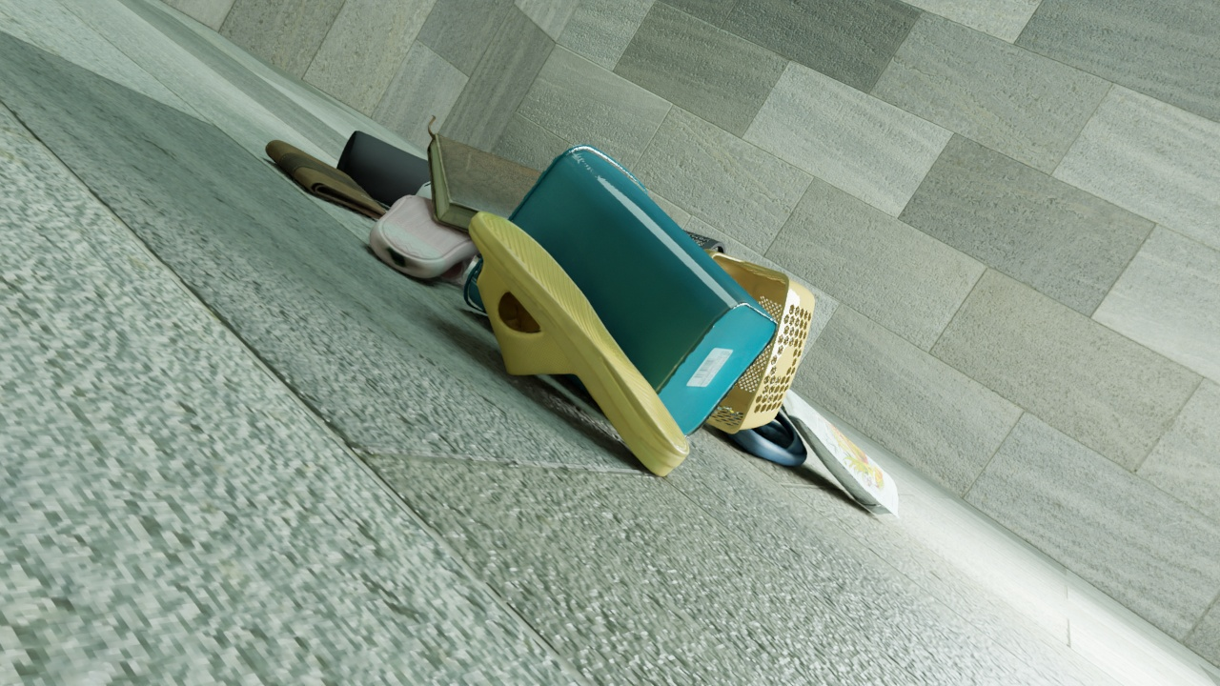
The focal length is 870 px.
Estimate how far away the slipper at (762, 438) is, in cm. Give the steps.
Edge pixels: (738, 447), (792, 424)
Actual span parallel to the image plane: about 7.5 cm
Span in the image = sqrt((792 - 738)^2 + (447 - 424)^2) = 59 px
Distance from the camera = focal length * actual span / span in the image = 870 * 7.5 / 59 = 110.6 cm
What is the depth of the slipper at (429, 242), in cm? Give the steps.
Edge pixels: (398, 199), (467, 262)
Actual span parallel to the image plane: about 9.8 cm
Span in the image = sqrt((467 - 398)^2 + (262 - 199)^2) = 93 px
Distance from the camera = focal length * actual span / span in the image = 870 * 9.8 / 93 = 91.7 cm
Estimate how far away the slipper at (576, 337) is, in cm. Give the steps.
Edge pixels: (476, 213), (666, 475)
Actual span parallel to the image plane: about 26.0 cm
Span in the image = sqrt((666 - 476)^2 + (475 - 213)^2) = 324 px
Distance from the camera = focal length * actual span / span in the image = 870 * 26.0 / 324 = 69.8 cm
